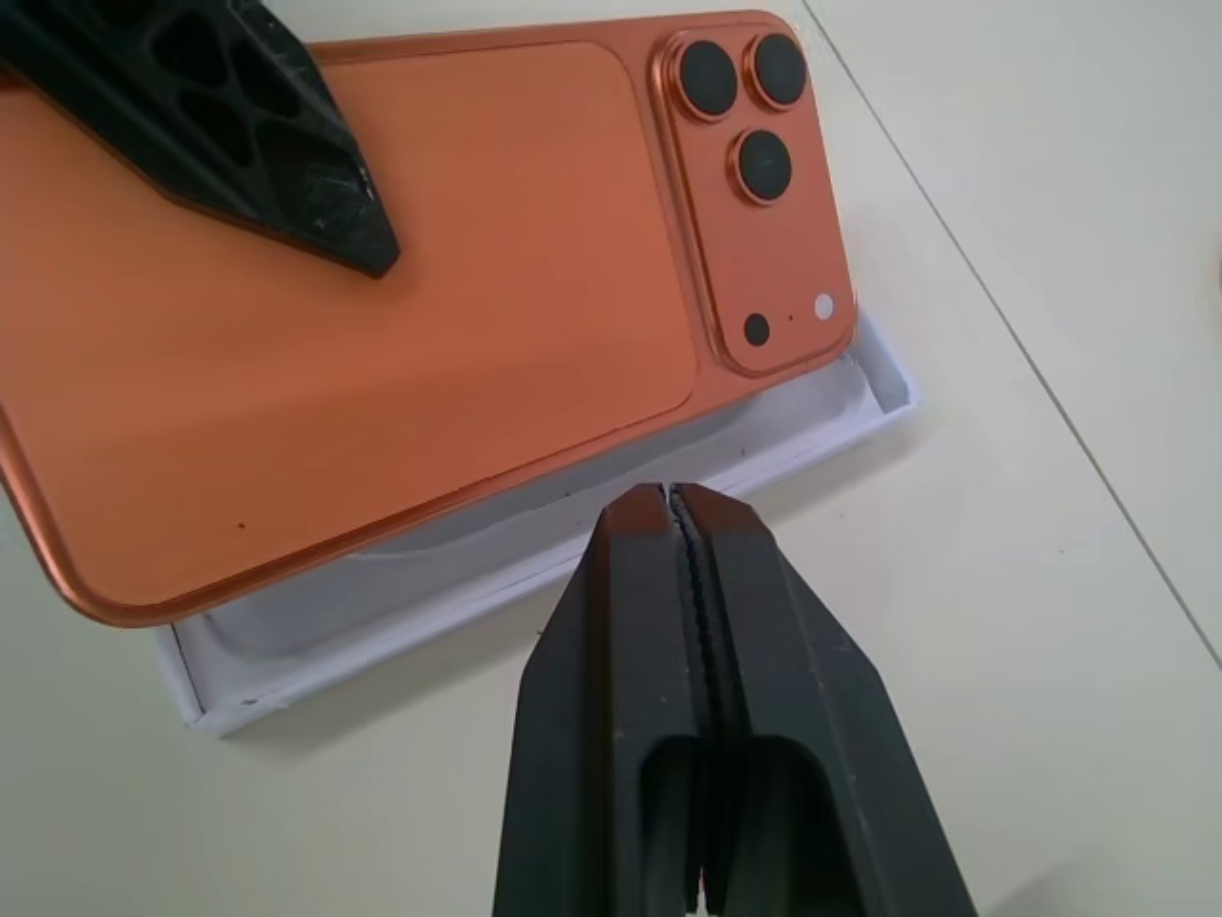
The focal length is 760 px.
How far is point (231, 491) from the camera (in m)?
0.114
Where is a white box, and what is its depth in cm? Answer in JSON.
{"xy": [552, 556], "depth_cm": 17.8}
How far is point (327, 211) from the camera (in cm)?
11.4
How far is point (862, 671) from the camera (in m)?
0.067
